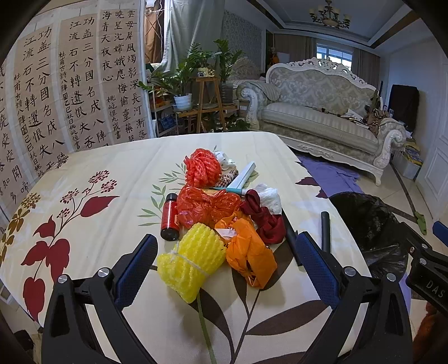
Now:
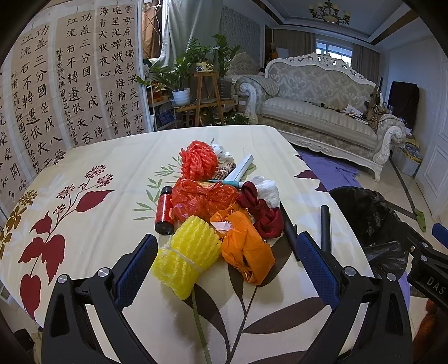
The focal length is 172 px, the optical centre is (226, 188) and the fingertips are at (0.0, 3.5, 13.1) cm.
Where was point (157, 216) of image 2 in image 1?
[163, 222]
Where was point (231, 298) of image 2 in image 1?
[235, 302]
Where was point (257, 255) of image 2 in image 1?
[260, 260]
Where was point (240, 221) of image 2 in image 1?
[244, 227]
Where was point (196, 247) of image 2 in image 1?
[202, 252]
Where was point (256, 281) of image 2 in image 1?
[259, 285]
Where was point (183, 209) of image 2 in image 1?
[188, 215]
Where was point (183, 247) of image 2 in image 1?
[190, 253]
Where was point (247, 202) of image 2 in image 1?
[251, 210]
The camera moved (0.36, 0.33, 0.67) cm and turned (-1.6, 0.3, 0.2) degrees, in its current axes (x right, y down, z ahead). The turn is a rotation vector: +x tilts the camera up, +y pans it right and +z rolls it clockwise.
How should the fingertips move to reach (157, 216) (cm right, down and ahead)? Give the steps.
Same point in image 1: (163, 222)
Lens distortion: small
Without the rotation = (163, 222) rotated by (1.6, -0.3, -0.2) degrees = (162, 217)
Disparity in x = 162 - 157 = 5 px, too small to triangulate
Estimated depth: about 19.1 cm
Right of the camera: about -8.1 cm
Down from the camera: about 3.3 cm
From the fingertips = (right, down, depth) - fingertips = (-8.1, 3.3, 19.1) - (0.0, 3.5, 13.1) = (-8.1, -0.2, 6.0) cm
Is that point where the fingertips would close? no
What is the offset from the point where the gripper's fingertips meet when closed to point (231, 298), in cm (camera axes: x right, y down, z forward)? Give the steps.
Same point in image 1: (235, 302)
Lens distortion: too large to triangulate
Estimated depth: about 13.6 cm
Right of the camera: about 0.5 cm
Down from the camera: about 10.3 cm
From the fingertips = (right, down, depth) - fingertips = (0.5, 10.3, 13.6) - (0.0, 3.5, 13.1) = (0.5, 6.8, 0.5) cm
Is that point where the fingertips would close? no
